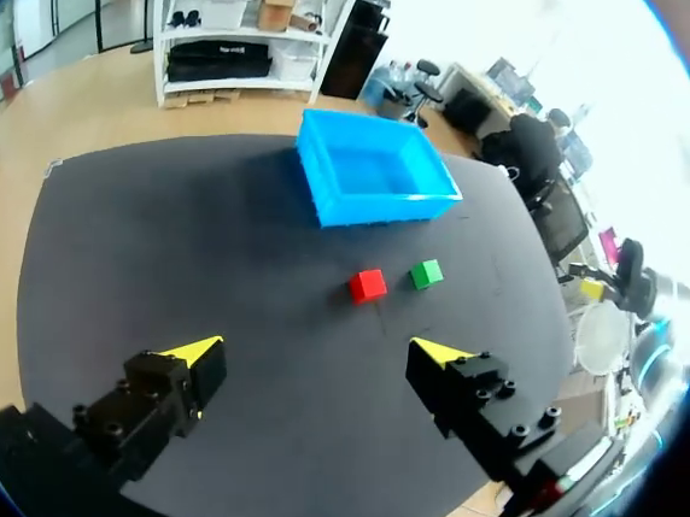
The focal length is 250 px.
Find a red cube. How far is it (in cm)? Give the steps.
Position in the image: (370, 286)
Opposite edges: (348, 292), (384, 280)
Span in pixels = sqrt((384 - 348)^2 + (292 - 280)^2) = 38 px
Real span ≈ 4.5 cm
Distance from the camera = focal length * real span / span in pixels = 250 * 4.5 / 38 = 29.6 cm
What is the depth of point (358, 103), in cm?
191.1
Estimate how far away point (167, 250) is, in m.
0.26
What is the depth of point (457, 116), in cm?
218.9
